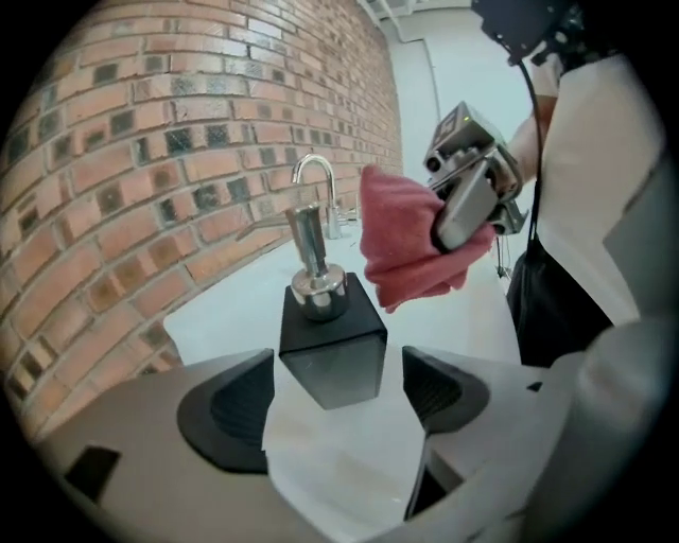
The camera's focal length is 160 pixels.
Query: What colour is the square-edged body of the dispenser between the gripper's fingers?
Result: The body of the dispenser is black.
Query: What's the z-distance of the chrome pump near [320, 292] from the camera in centimetres? Leave out the unit.
Result: 7
Query: From where this photo was taken, how far away is the spot at pixel [223, 309] in centimetres? Leave out the unit.
Result: 29
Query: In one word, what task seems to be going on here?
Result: Cleaning
Query: Can you tell if the spot at pixel [220, 304] is closer to the camera than the spot at pixel [377, 206]?
Result: nope
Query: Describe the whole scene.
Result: A gripper's dark fingers are on either side of a dispenser with a shiny metal top, above a white surface. Another gripper-like device on the right holds a reddish-pink cloth, with a person standing beside it. A curved metal faucet and a brick wall are in the background.
Query: Work out how much farther the spot at pixel [225, 219] lies from the camera than the spot at pixel [399, 284] does. (in centimetres) Leave out the unit.
Result: 18
